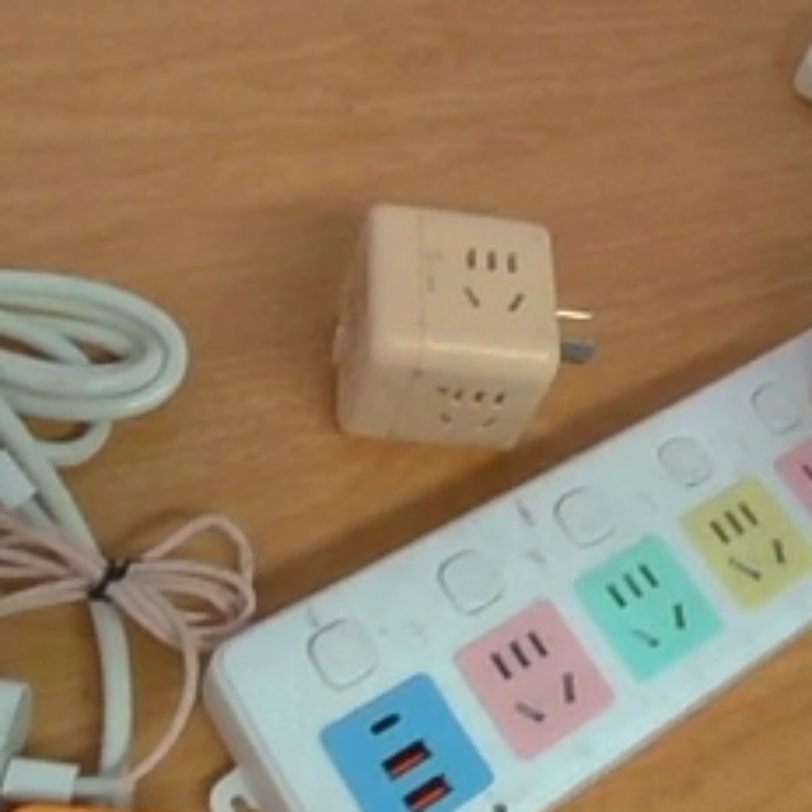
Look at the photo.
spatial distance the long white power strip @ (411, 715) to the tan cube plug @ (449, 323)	108 mm.
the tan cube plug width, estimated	64 mm.
